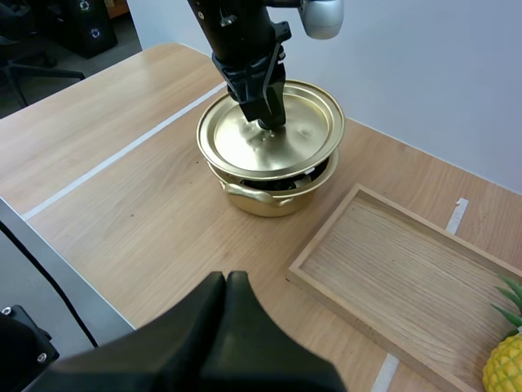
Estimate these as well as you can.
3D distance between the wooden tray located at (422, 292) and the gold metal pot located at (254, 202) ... 0.212 meters
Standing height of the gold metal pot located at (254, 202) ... 0.088 meters
